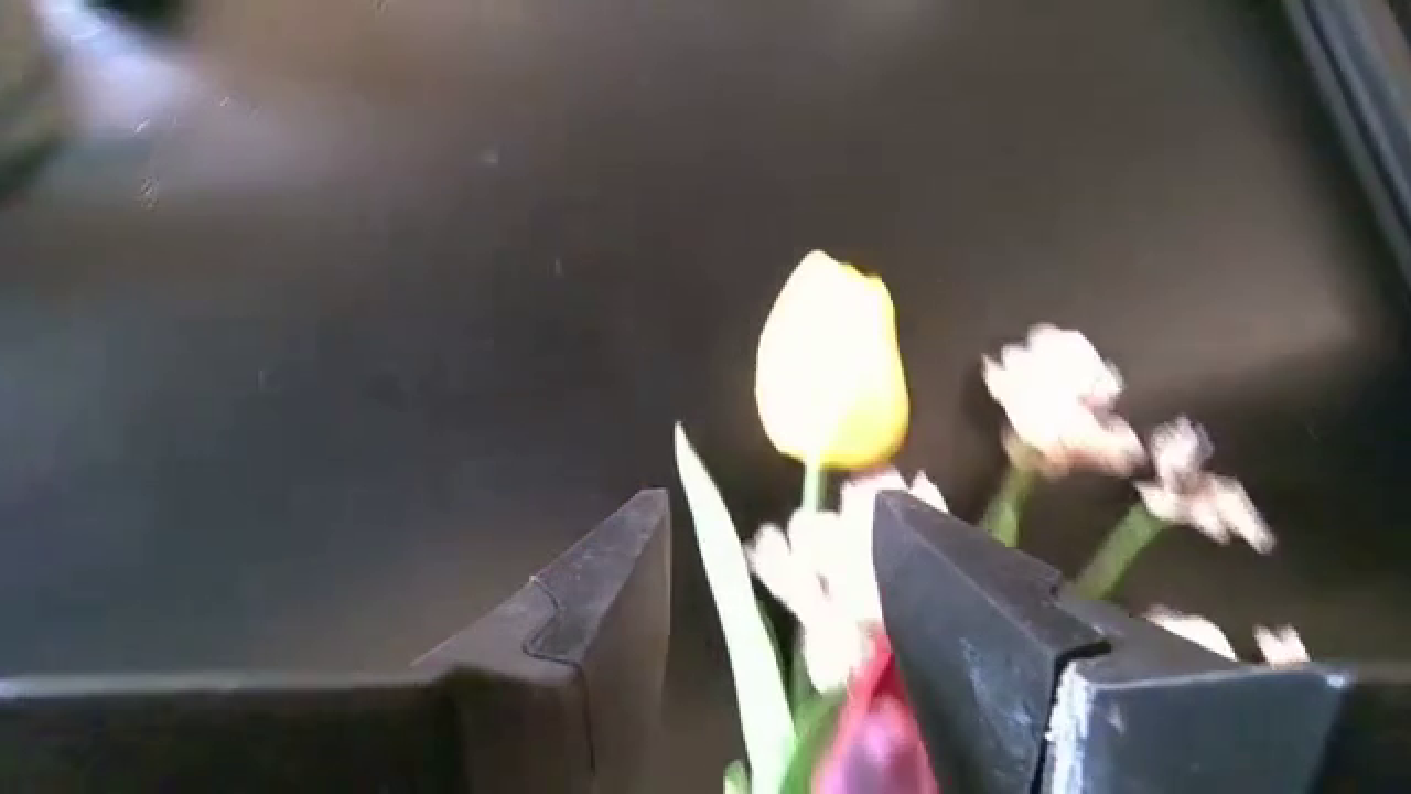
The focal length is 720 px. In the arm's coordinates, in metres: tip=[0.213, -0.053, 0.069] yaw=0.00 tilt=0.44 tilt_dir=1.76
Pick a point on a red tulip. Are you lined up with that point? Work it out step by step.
Red tulip: at (880, 739)
Going straight down, the gripper lands at: (786, 488)
Gap right in the image ~ 0.021 m
Gap up in the image ~ -0.054 m
Image right, in the arm's axes = (cos(yaw), sin(yaw)) = (cos(0.00), sin(0.00)) = (1.000, 0.000)
Image up, in the arm's axes = (-sin(yaw), cos(yaw)) = (0.000, 1.000)
Move = gap right * image right + gap up * image up = 0.021 * (1.000, 0.000) + (-0.054) * (0.000, 1.000) = (0.021, -0.054) m
Goal = tip + move = (0.213, -0.053) + (0.021, -0.054) = (0.234, -0.107) m
Length of the move = sqrt(0.021**2 + (-0.054)**2) = 0.058 m
Lined up (within 0.02 m)? 0.058 >= 0.02, so no
